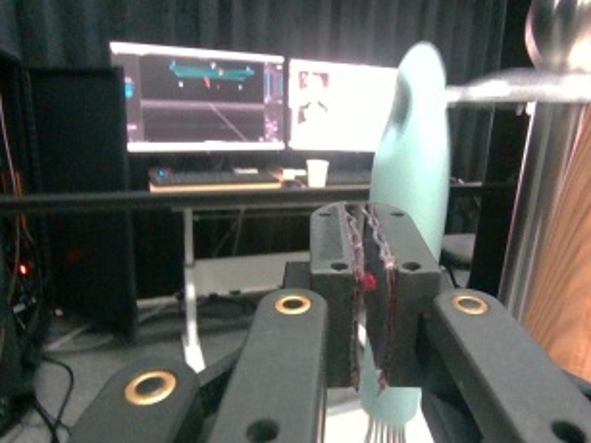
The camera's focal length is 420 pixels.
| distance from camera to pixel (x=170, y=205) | 1.03m. |
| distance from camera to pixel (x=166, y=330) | 1.87m. |
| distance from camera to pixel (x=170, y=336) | 1.83m. |
